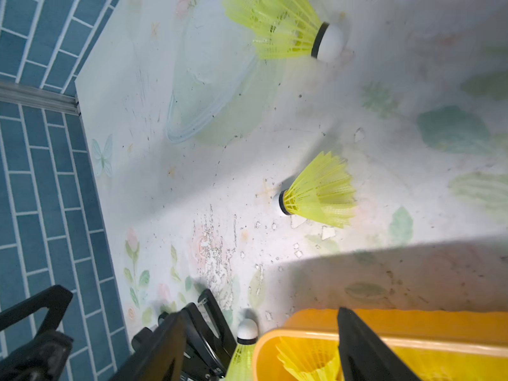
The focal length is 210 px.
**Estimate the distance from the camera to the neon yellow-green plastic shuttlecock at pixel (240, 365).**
25.3 cm

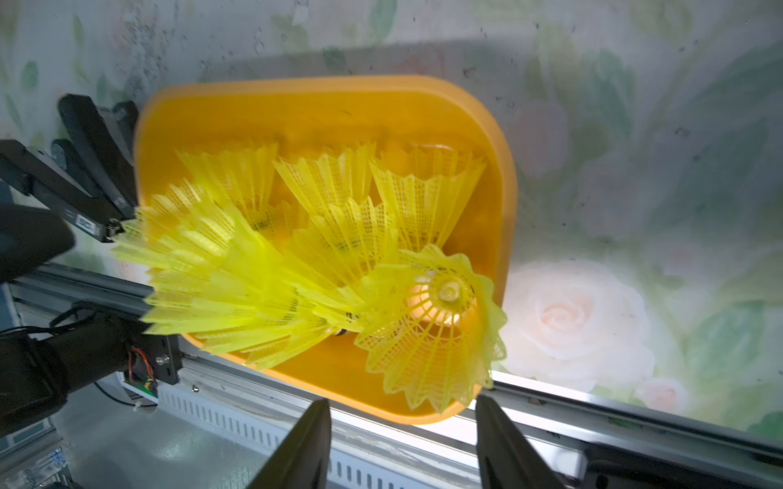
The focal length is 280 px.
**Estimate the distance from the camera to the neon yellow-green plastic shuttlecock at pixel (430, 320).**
15.8 cm

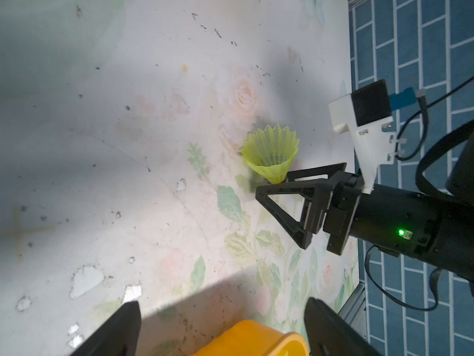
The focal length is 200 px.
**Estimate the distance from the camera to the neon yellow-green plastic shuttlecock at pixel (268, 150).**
24.7 cm

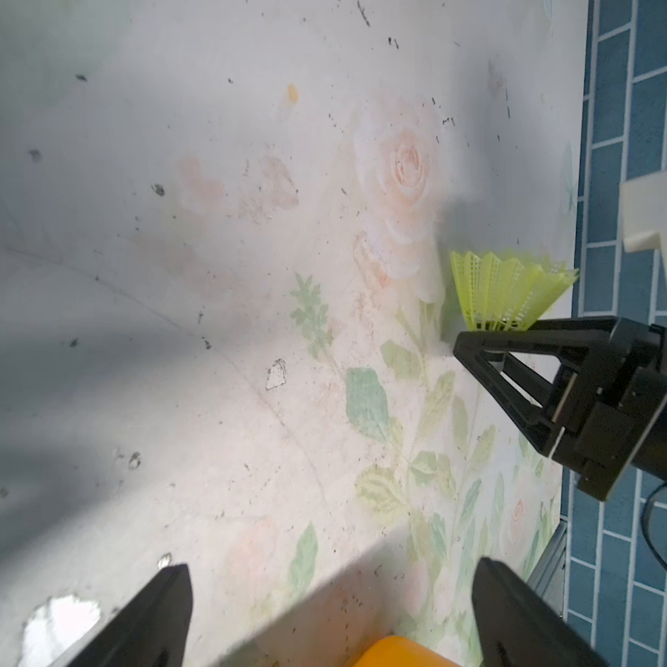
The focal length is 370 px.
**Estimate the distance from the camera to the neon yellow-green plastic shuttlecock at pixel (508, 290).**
21.1 cm

